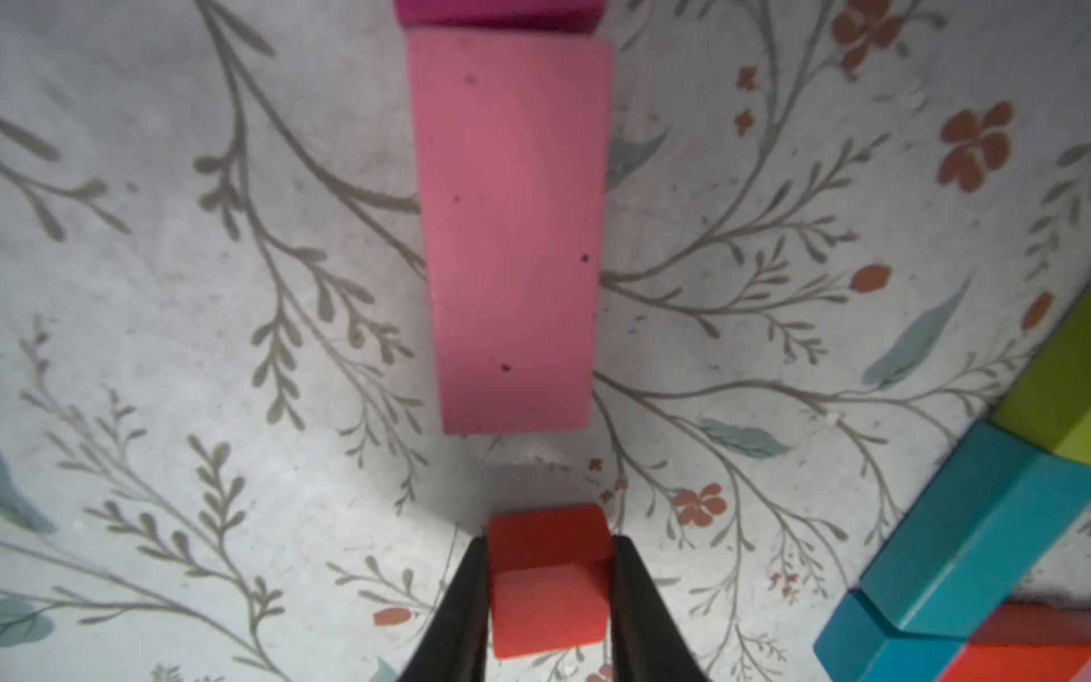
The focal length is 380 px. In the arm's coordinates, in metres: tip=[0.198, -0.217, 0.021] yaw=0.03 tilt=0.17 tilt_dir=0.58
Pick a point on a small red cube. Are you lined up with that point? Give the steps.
Small red cube: pixel (548, 590)
Where the gripper would land: (545, 556)
Offset right in the image ~ 0.000 m
Offset up in the image ~ -0.001 m
Image right, in the arm's axes = (cos(yaw), sin(yaw)) = (cos(0.03), sin(0.03)) = (1.000, 0.030)
Image up, in the arm's axes = (-sin(yaw), cos(yaw)) = (-0.030, 1.000)
Move = offset right * image right + offset up * image up = 0.000 * (1.000, 0.030) + (-0.001) * (-0.030, 1.000) = (0.000, -0.001) m
Goal = tip + move = (0.198, -0.217) + (0.000, -0.001) = (0.198, -0.218) m
Distance to move = sqrt(0.000**2 + (-0.001)**2) = 0.001 m
Lined up (within 0.02 m)? 0.001 < 0.02, so yes
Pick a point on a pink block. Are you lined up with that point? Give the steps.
Pink block: pixel (511, 236)
Where the gripper would land: (545, 556)
Offset right in the image ~ -0.006 m
Offset up in the image ~ 0.074 m
Image right, in the arm's axes = (cos(yaw), sin(yaw)) = (cos(0.03), sin(0.03)) = (1.000, 0.030)
Image up, in the arm's axes = (-sin(yaw), cos(yaw)) = (-0.030, 1.000)
Move = offset right * image right + offset up * image up = -0.006 * (1.000, 0.030) + 0.074 * (-0.030, 1.000) = (-0.008, 0.074) m
Goal = tip + move = (0.198, -0.217) + (-0.008, 0.074) = (0.190, -0.143) m
Distance to move = sqrt((-0.008)**2 + 0.074**2) = 0.074 m
Lined up (within 0.02 m)? 0.074 >= 0.02, so no
